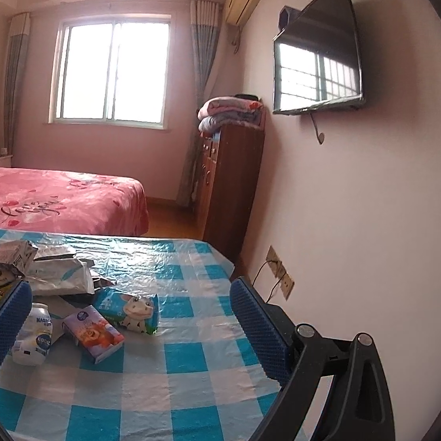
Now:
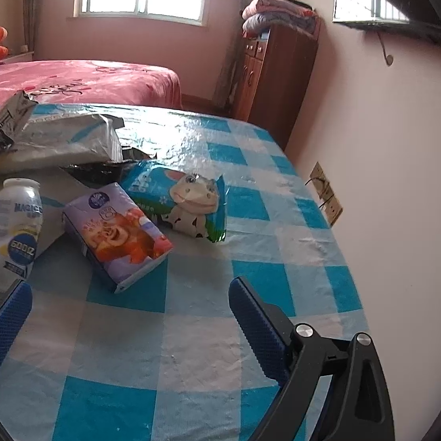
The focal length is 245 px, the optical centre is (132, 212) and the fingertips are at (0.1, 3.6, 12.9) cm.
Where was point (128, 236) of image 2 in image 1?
[100, 334]
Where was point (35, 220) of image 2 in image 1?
[48, 327]
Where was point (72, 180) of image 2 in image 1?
[65, 302]
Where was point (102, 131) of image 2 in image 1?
[81, 273]
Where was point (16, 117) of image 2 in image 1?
[24, 258]
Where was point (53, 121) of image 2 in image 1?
[47, 260]
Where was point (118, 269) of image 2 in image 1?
[95, 350]
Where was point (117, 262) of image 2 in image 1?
[94, 347]
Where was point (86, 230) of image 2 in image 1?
[77, 332]
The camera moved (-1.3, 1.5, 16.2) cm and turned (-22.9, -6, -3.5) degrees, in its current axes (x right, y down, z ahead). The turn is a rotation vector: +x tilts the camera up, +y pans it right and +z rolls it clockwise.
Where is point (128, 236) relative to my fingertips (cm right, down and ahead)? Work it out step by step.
Match in image 1: (100, 334)
Lens distortion: too large to triangulate
Depth ~ 17.4 cm
Right of the camera = (x - centre x) * depth / focal length = (128 - 132) * 17.4 / 245 = -0.3 cm
Down from the camera = (y - centre y) * depth / focal length = (236 - 212) * 17.4 / 245 = 1.7 cm
From the fingertips = (right, down, depth) - fingertips = (-0.3, 1.7, 17.4) - (0.1, 3.6, 12.9) = (-0.4, -1.9, 4.5) cm
Between the fingers? no
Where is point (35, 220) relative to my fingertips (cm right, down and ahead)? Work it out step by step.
Match in image 1: (48, 327)
Lens distortion: too large to triangulate
Depth ~ 17.0 cm
Right of the camera ~ -7.1 cm
Down from the camera ~ 0.6 cm
From the fingertips = (right, down, depth) - fingertips = (-7.1, 0.6, 17.0) - (0.1, 3.6, 12.9) = (-7.2, -3.0, 4.1) cm
Between the fingers? no
